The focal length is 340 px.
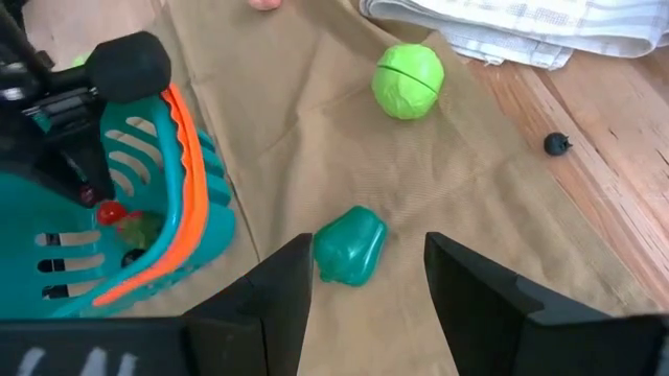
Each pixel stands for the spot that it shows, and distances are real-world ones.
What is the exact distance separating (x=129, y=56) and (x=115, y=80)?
0.054 ft

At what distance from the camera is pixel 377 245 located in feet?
0.763

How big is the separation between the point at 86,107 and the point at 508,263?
29.8 centimetres

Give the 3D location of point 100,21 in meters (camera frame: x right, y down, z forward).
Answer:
(-0.306, -0.215, 0.433)

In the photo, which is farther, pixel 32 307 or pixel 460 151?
pixel 32 307

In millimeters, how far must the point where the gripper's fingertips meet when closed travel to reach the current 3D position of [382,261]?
150

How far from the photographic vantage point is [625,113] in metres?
0.215

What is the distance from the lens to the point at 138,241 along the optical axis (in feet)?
1.038

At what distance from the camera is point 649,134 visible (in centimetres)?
20.9

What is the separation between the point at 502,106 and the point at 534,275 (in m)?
0.118

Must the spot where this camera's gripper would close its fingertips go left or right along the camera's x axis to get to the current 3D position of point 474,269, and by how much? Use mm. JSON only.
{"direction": "right", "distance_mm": 20}

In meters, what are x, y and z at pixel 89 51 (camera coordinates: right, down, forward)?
(-0.320, -0.176, 0.431)

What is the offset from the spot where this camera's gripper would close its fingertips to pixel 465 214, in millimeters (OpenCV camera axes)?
(78, 0, 130)

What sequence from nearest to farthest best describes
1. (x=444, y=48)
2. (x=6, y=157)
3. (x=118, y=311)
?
(x=6, y=157) → (x=444, y=48) → (x=118, y=311)

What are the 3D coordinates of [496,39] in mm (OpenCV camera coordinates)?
(113, -108, 244)

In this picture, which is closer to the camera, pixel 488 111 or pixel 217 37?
pixel 488 111

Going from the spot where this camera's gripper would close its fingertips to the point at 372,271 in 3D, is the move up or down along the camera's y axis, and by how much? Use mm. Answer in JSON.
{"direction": "down", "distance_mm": 37}

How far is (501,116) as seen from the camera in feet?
0.790

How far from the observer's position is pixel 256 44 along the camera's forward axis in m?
0.332

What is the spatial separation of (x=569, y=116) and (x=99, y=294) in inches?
12.86

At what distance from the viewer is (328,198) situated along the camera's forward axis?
27.6 centimetres

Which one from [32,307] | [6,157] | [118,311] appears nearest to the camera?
[6,157]

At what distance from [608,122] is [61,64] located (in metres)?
0.605

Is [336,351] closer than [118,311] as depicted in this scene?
Yes

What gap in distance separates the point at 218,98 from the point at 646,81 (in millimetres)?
337

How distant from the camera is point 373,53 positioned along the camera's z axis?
28.0cm

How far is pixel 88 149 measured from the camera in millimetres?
238
